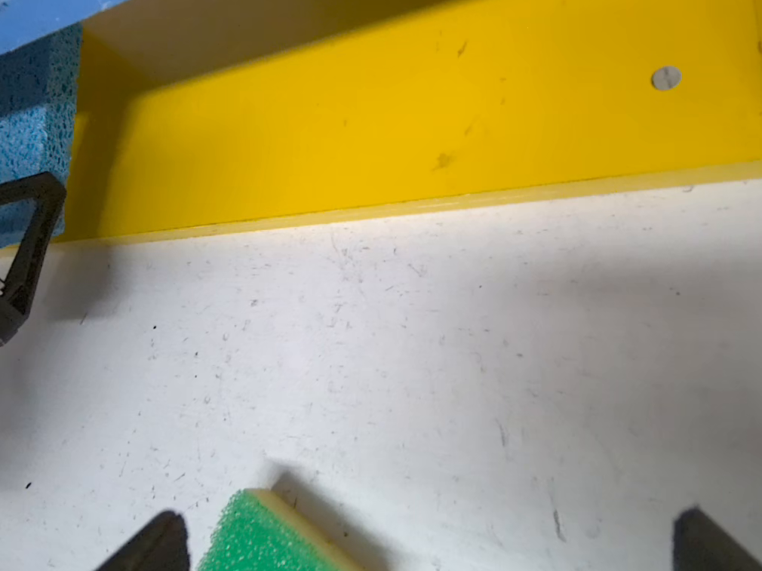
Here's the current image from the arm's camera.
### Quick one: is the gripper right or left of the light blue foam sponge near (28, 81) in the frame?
right

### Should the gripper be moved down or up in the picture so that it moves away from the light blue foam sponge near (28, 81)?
down

